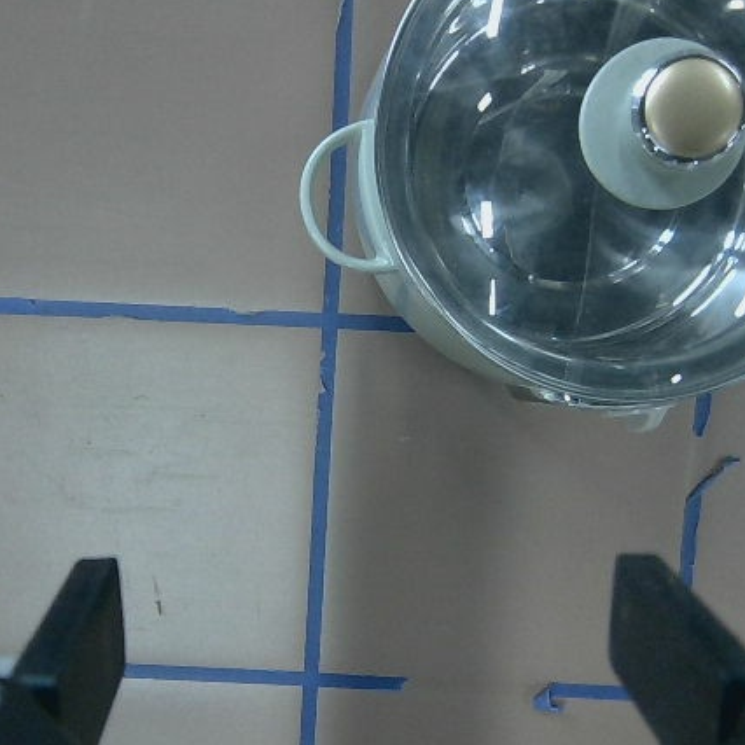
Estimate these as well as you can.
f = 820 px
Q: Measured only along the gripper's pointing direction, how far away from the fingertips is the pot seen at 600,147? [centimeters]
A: 20.2
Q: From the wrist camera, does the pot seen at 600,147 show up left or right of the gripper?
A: right
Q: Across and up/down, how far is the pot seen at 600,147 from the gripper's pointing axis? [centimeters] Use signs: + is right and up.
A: 10.5, 9.5
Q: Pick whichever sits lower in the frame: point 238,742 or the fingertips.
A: point 238,742
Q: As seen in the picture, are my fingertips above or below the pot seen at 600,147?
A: below
